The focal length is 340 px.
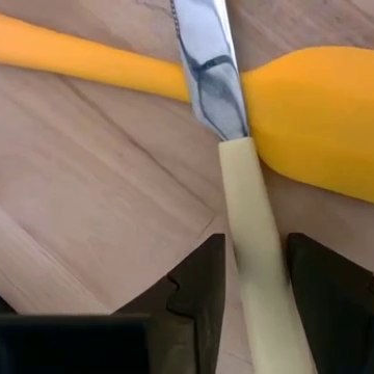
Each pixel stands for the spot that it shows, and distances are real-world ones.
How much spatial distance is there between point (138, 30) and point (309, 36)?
0.052 m

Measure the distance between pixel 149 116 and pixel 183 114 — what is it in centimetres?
1.2

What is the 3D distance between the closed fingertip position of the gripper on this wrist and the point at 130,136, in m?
0.055

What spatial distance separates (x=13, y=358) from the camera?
0.039 meters

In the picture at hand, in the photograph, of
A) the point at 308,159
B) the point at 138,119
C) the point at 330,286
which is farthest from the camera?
the point at 138,119

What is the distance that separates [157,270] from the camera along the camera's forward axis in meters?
0.126

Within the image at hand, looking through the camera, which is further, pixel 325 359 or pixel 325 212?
pixel 325 212

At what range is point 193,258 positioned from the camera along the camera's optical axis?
84 millimetres

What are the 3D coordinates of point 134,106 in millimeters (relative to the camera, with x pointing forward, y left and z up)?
(113, 17, 26)

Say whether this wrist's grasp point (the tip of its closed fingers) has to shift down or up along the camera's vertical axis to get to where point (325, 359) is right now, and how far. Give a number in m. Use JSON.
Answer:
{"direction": "down", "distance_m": 0.021}

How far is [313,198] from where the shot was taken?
98 mm

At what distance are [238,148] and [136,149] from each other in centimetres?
3.8

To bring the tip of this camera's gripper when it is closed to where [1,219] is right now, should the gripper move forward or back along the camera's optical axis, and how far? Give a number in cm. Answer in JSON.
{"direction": "forward", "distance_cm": 3.9}

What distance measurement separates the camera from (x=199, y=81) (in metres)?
0.095

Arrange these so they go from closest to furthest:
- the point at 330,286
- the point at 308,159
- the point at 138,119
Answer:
the point at 330,286 < the point at 308,159 < the point at 138,119

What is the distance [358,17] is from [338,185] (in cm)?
4.4

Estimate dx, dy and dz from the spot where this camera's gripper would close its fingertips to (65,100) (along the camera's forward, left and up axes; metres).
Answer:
(0.015, 0.064, 0.049)

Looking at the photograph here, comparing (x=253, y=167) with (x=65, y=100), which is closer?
(x=253, y=167)

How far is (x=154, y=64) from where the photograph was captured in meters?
0.101

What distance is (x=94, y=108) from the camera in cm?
11.9

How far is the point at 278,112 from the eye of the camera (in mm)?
90

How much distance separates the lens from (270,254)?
9.4 cm

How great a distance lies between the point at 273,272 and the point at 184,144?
0.049m

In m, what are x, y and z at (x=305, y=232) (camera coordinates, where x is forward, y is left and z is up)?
(0.101, -0.037, -0.014)

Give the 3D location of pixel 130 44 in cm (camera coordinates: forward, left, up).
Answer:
(10.9, 1.7, 4.5)

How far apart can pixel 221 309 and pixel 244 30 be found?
0.078 metres

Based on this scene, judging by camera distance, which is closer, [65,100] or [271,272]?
[271,272]
